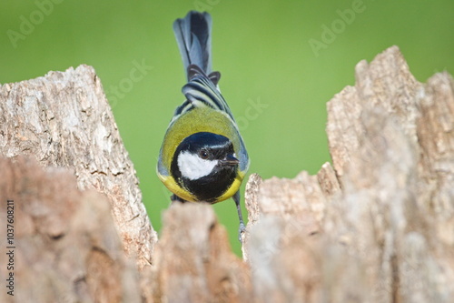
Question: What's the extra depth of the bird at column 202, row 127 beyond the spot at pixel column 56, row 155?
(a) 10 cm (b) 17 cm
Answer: (a)

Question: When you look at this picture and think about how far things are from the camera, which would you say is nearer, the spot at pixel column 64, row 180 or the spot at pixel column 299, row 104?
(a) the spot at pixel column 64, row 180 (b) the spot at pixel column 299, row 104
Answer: (a)

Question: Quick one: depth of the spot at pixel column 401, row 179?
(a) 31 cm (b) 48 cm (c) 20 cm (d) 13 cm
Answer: (a)

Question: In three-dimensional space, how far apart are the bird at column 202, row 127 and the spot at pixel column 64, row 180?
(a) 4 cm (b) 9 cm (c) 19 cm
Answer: (c)

